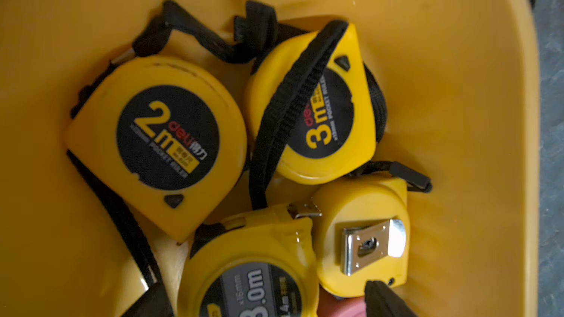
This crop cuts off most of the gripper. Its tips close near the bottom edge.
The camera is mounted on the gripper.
the yellow-orange storage box at x=18, y=94 horizontal side vs hand: Left.
gripper-frame vertical shift to the yellow-orange storage box at x=18, y=94: 0.07 m up.
